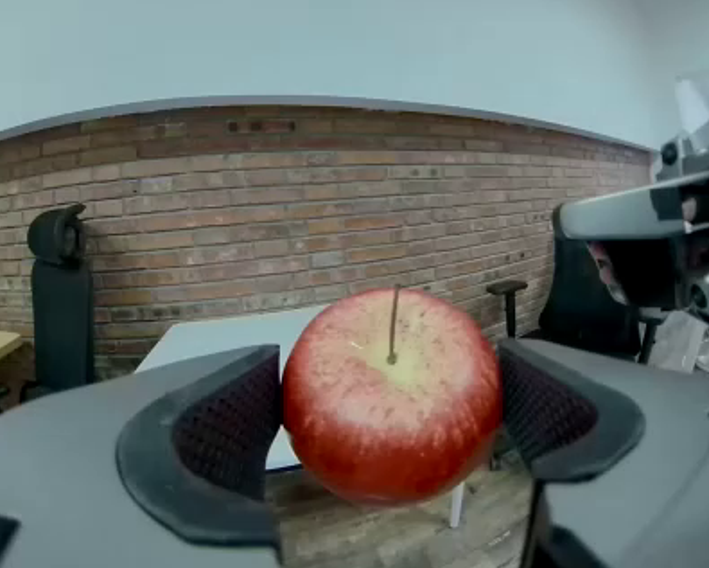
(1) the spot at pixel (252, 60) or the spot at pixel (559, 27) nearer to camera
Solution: The spot at pixel (252, 60).
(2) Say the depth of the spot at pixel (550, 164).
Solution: 43.7 inches.
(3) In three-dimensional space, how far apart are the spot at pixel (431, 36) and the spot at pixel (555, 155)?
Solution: 38.2 inches.
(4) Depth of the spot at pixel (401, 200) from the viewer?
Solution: 37.3 inches.
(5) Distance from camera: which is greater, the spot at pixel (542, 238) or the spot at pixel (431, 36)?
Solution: The spot at pixel (542, 238).
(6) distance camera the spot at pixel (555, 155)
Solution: 43.6 inches.
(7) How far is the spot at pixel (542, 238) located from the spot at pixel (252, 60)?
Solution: 58.7 inches.
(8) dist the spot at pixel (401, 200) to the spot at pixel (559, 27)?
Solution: 53.1 inches.
